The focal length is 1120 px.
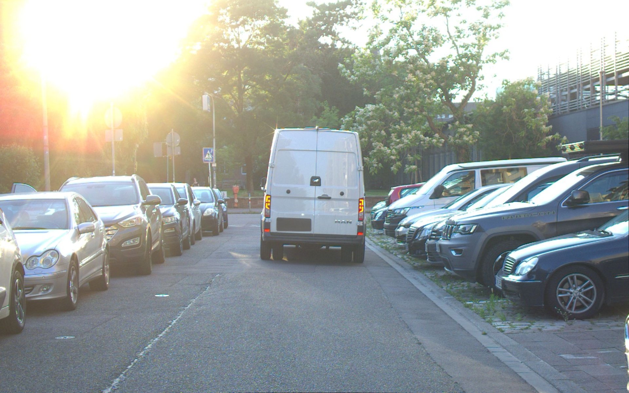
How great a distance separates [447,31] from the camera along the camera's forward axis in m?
57.0

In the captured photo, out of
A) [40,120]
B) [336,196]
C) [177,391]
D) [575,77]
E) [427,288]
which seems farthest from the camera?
[575,77]

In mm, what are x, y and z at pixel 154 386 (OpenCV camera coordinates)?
(-1163, 1419, 8241)

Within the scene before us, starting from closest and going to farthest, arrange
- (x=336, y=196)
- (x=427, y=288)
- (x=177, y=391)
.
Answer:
(x=177, y=391) < (x=427, y=288) < (x=336, y=196)

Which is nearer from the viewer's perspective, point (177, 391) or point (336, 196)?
point (177, 391)

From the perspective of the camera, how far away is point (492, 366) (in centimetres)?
962

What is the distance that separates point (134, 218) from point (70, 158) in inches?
842

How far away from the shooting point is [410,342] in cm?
1096

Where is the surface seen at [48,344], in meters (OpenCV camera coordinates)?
(-2.48, 1.42, 10.55)

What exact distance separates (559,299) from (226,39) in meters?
67.0

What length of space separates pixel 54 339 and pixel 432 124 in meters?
52.8

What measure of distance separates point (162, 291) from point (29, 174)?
17.7 m

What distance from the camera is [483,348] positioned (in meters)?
10.8

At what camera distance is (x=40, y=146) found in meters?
38.8

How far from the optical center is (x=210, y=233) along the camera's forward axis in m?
30.8

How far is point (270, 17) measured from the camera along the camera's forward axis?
78615 millimetres

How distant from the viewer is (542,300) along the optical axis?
1253 centimetres

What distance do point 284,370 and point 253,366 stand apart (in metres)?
0.28

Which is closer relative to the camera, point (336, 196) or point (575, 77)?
point (336, 196)

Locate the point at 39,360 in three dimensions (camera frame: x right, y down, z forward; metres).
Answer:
(-2.30, 1.41, 9.48)

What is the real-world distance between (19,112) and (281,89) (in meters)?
41.1

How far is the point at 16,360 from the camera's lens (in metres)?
9.60

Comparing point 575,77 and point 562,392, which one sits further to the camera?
point 575,77
